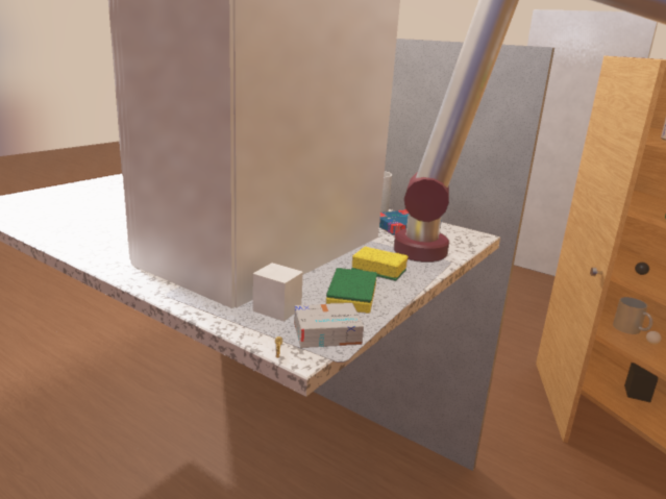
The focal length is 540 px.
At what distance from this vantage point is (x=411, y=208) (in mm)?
1015

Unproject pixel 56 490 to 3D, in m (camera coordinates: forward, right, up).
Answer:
(1.403, -0.711, -0.619)

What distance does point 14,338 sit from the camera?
2.047m

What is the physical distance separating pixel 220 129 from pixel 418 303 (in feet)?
1.407

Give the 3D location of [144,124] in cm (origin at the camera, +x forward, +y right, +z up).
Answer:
(82.8, -29.0, 19.2)

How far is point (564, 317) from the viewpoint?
1.802 metres

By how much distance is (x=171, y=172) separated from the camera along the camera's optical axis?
2.696ft

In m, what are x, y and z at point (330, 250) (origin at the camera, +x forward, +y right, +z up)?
(1.013, -0.004, -0.002)

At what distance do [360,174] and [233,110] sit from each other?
360mm

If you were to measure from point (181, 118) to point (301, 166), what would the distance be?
200 millimetres

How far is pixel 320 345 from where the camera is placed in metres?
0.738

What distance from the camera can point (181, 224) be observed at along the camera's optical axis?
841 millimetres

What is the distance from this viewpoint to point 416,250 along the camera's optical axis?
103.2cm

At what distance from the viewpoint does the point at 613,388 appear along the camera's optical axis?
76.53 inches

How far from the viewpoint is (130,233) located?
36.55 inches
